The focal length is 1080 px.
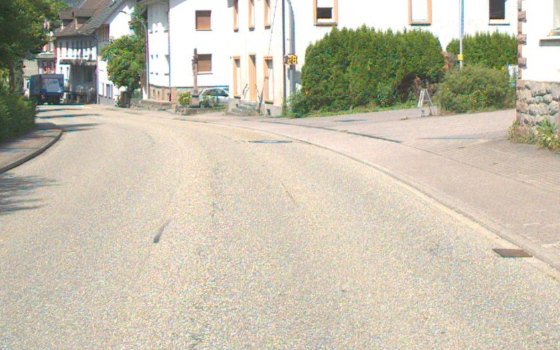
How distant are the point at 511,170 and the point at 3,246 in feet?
30.3

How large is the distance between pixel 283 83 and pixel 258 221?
40.6 metres

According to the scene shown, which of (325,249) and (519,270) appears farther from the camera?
(325,249)

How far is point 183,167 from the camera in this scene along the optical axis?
66.2 ft

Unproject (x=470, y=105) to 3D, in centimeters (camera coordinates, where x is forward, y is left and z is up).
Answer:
(3681, -653, 226)

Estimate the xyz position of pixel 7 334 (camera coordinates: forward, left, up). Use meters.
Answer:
(6.99, 1.72, -0.96)

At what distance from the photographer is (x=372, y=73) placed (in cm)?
4852

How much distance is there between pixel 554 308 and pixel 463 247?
2797 millimetres

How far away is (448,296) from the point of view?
8.25m

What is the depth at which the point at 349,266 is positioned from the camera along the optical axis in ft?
30.7

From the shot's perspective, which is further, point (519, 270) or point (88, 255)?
point (88, 255)

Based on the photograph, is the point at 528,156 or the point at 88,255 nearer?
the point at 88,255

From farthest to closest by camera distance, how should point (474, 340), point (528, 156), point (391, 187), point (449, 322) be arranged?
1. point (528, 156)
2. point (391, 187)
3. point (449, 322)
4. point (474, 340)

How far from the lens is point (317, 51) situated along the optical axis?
158ft

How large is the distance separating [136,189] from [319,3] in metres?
37.7

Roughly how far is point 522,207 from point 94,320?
7201 millimetres

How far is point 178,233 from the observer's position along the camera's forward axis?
1132 centimetres

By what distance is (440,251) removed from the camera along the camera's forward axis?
1031 centimetres

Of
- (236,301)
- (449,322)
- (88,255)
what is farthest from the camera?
(88,255)

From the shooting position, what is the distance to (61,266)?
9.66 m

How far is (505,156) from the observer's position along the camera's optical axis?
1979 cm

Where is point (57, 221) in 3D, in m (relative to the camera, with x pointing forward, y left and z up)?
(12.86, 2.61, -0.52)

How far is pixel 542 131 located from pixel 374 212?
27.9 feet
